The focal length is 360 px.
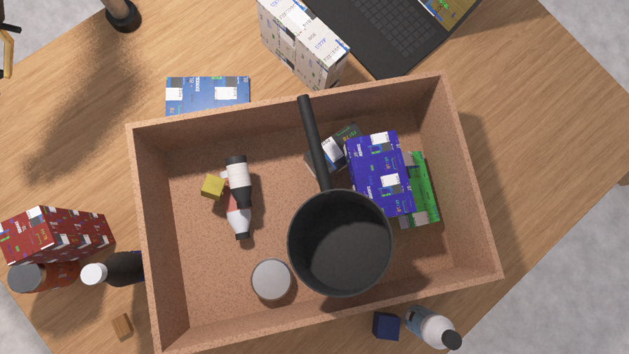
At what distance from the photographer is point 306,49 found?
0.70 metres

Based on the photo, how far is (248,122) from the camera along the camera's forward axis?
0.72 m

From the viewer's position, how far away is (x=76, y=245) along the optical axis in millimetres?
626

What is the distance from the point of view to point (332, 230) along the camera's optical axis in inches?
26.10

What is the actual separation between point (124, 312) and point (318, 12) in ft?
2.62

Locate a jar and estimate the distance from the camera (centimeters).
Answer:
(43, 276), 62.9 centimeters

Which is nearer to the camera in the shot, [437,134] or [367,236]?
[367,236]

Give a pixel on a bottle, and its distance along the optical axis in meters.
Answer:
(239,180), 0.704 meters

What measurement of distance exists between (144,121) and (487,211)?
74.5 cm

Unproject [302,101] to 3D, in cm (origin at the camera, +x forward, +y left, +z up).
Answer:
(60.4, 1.9, 12.7)

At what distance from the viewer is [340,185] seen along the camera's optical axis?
0.81m

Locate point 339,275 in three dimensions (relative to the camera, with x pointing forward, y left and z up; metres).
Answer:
(0.641, -0.045, -0.176)

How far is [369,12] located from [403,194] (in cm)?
48.2

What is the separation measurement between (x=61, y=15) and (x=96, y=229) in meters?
1.25

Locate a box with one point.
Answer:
[380,172]

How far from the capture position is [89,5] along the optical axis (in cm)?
149.2

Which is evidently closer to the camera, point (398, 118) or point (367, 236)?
point (367, 236)

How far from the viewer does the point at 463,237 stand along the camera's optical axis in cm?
72.6

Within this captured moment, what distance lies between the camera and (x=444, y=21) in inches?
34.28

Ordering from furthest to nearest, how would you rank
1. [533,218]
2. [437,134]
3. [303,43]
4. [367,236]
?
[533,218]
[437,134]
[303,43]
[367,236]
